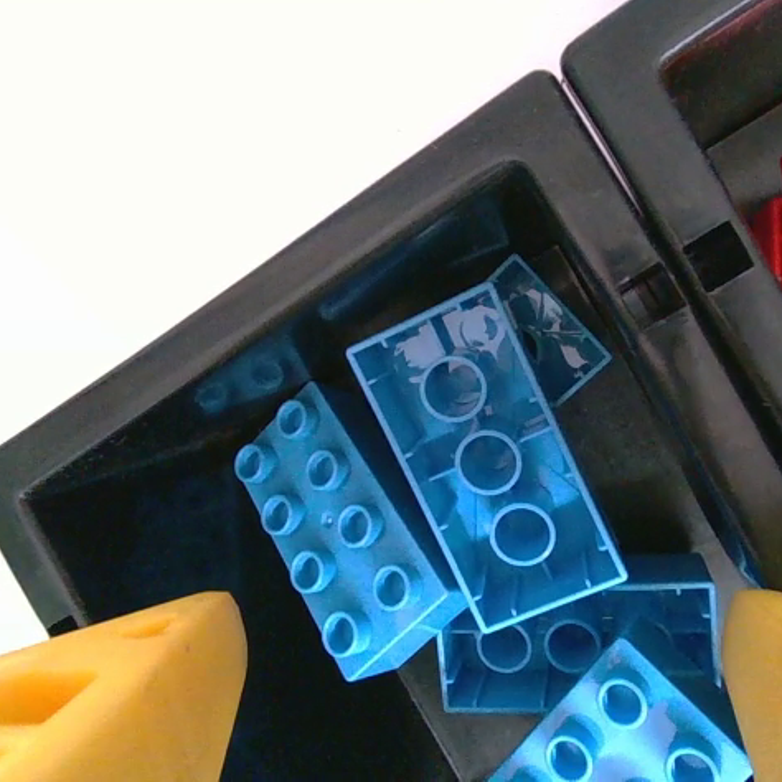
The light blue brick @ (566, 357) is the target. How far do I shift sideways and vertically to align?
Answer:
Right: 1.9 cm and up: 1.6 cm.
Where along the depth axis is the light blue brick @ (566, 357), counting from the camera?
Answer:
Approx. 14.2 cm.
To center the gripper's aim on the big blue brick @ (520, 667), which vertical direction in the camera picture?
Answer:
Down.
